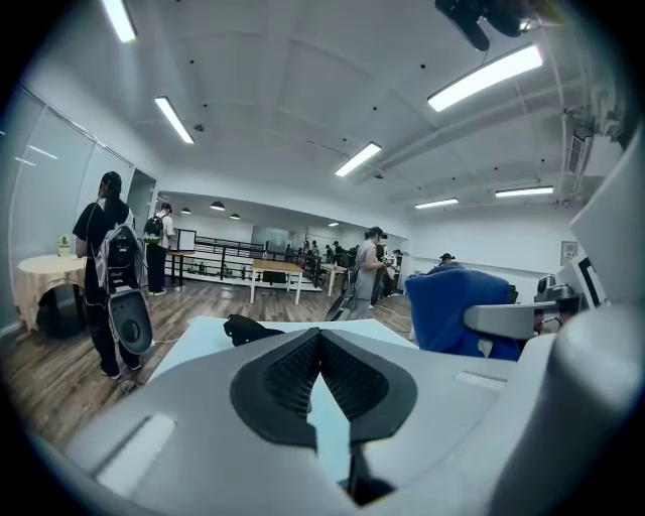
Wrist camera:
Seen from the camera, the spot at 411,163 lies at a depth of 2.9 metres.
The camera is separated from the spot at 387,203 by 4.9 metres.
Between the spot at 426,338 and the blue cloth at 455,308, the greater distance from the camera belongs to the spot at 426,338.
A string stretched from the spot at 281,280 to the blue cloth at 455,308 would measure 4.5 metres.
Going straight from the spot at 387,203 to the spot at 411,163 covers 2.1 metres.
Comparing how far the spot at 331,146 and the spot at 281,280 are from the camera, the farther is the spot at 281,280.
Of the spot at 426,184 and the spot at 270,123, the one in front from the camera's view is the spot at 270,123.
